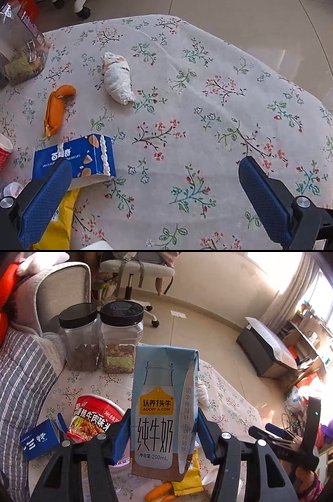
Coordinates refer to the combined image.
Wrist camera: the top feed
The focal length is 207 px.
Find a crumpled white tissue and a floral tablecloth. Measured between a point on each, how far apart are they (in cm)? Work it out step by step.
Crumpled white tissue: pixel (117, 79), depth ≈ 25.5 cm
Floral tablecloth: pixel (223, 118), depth ≈ 22.7 cm
Difference across the image ≈ 13.3 cm
Depth difference = 25.5 − 22.7 = 2.8 cm
Total distance = √(difference across the image² + depth difference²) = √(13.3² + 2.8²) = 13.6 cm
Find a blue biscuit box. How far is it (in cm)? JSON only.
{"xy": [76, 156], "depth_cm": 21.1}
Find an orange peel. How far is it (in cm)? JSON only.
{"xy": [56, 108], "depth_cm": 26.0}
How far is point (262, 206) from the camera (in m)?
0.078
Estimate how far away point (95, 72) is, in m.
0.305
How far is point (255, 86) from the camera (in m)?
0.251
